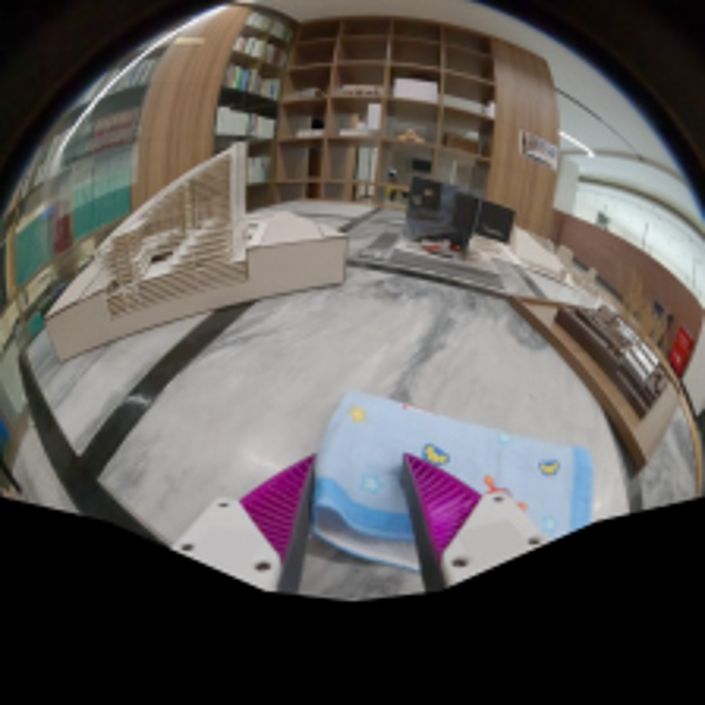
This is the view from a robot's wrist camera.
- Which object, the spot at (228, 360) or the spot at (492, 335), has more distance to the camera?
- the spot at (492, 335)
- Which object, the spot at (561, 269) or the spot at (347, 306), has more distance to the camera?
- the spot at (561, 269)
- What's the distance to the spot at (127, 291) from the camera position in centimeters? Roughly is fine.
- approximately 27 cm
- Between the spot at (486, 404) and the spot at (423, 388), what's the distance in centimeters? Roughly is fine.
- approximately 7 cm
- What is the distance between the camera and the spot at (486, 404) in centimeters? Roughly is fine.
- approximately 27 cm
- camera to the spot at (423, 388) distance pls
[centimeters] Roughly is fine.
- approximately 28 cm
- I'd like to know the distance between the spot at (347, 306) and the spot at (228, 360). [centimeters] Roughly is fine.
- approximately 20 cm
